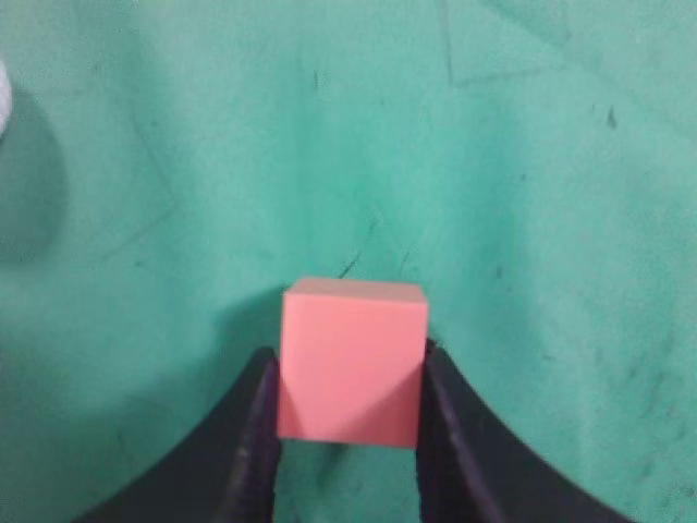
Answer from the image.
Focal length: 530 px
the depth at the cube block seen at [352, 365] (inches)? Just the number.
4.4
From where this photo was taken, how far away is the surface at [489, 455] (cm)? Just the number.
7.6
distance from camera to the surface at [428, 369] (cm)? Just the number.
10.4
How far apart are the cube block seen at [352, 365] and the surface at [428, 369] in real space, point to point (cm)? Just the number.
1.6
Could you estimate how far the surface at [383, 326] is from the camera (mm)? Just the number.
113
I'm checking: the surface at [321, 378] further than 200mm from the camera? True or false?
False.
